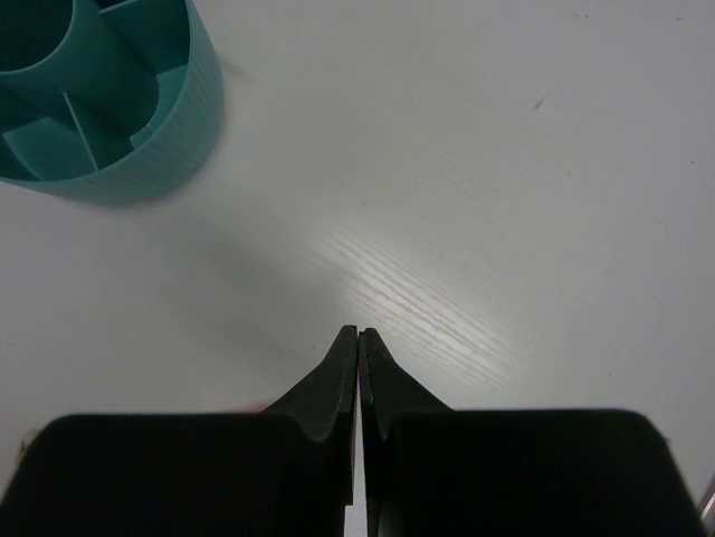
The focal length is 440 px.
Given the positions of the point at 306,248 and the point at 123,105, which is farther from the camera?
the point at 306,248

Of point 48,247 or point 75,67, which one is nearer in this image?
point 75,67

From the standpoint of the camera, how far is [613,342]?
0.33 meters

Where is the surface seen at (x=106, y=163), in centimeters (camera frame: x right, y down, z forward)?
(-13.4, -5.7, 22.6)

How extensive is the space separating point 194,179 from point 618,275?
1.047 feet

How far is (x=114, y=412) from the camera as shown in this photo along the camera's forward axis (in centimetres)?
30.1

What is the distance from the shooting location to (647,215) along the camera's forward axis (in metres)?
0.33

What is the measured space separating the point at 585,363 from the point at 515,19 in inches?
10.36

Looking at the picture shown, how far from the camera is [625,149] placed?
1.089 feet

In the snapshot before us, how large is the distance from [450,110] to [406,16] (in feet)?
0.25

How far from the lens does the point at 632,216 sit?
33.1 cm

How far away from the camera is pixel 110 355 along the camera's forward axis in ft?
0.99

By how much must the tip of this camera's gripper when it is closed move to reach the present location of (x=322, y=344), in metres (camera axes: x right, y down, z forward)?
(-0.028, 0.028, 0.163)

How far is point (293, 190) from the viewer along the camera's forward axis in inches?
12.31

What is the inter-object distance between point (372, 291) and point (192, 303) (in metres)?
0.13

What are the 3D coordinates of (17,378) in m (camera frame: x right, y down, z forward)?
(-0.238, 0.071, 0.297)

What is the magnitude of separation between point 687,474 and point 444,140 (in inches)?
12.36

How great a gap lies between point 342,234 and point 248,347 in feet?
0.34

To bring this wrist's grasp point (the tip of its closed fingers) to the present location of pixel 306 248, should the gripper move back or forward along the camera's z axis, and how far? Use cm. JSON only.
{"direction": "forward", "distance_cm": 16.4}

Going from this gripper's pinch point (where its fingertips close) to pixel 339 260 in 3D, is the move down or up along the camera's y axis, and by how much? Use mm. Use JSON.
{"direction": "up", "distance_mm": 31}

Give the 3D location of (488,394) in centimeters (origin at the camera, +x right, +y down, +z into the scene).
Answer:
(9.0, 8.8, 32.1)

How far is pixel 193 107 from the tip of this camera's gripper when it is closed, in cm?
16.6

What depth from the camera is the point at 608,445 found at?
0.03 meters

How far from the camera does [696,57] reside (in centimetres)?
33.8

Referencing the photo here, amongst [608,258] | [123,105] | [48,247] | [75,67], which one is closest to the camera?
[75,67]

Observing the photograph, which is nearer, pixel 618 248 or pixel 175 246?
pixel 175 246

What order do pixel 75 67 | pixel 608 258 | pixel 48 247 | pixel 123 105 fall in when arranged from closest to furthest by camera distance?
1. pixel 75 67
2. pixel 123 105
3. pixel 48 247
4. pixel 608 258
